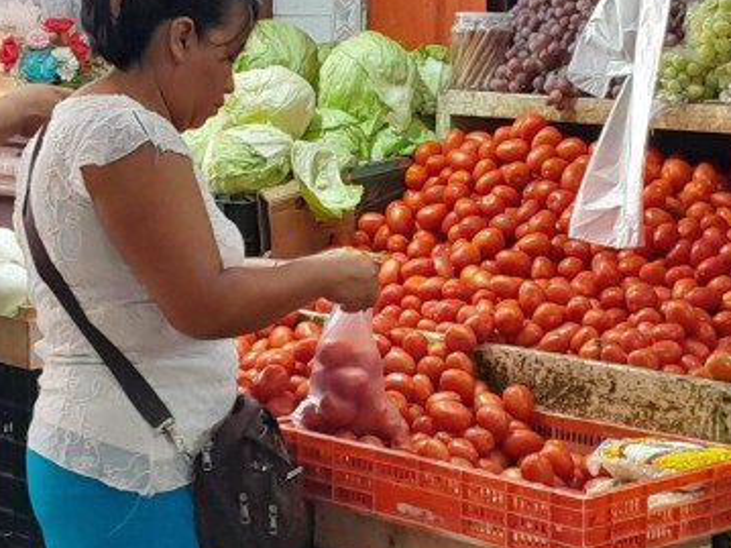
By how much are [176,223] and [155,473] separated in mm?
427

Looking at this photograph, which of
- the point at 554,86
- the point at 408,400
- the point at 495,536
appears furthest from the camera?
the point at 554,86

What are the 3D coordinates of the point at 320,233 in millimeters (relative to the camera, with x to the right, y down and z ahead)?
(-121, -110, 4735)

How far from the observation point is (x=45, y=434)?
9.58 feet

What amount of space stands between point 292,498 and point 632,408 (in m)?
0.81

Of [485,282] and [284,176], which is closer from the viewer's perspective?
[485,282]

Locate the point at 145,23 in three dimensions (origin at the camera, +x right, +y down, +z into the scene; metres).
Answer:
(-0.36, -0.41, 2.85)

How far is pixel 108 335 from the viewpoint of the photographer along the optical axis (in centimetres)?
285

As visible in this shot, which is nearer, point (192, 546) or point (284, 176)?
point (192, 546)

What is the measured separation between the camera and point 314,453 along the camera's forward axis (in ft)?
10.6

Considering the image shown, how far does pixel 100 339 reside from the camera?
9.34 feet

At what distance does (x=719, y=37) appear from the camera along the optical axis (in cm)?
406

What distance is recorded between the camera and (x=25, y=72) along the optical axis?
5600 mm

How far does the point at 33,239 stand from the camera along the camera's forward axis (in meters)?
2.89

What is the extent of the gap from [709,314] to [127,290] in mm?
1423

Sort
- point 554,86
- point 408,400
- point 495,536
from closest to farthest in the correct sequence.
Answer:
point 495,536, point 408,400, point 554,86

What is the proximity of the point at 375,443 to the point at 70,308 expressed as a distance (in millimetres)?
680

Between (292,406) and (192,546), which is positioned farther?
(292,406)

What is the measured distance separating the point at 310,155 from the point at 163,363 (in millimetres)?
1925

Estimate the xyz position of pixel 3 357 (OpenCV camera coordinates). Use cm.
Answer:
(-80, 18, 387)

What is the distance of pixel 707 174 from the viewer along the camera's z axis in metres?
4.14

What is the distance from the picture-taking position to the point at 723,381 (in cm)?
334

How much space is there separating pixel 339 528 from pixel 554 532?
55 centimetres
